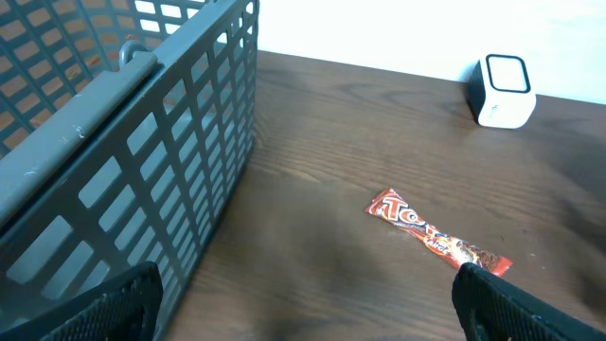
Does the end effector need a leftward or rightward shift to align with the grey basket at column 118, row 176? left
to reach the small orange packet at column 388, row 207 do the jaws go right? yes
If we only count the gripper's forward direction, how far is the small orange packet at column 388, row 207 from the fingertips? 0.284 meters
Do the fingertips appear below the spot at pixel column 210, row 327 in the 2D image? no
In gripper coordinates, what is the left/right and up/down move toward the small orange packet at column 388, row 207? right by 0.114 meters, down by 0.158 meters
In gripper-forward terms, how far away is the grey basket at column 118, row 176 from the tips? 0.067 meters
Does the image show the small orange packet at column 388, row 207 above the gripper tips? yes
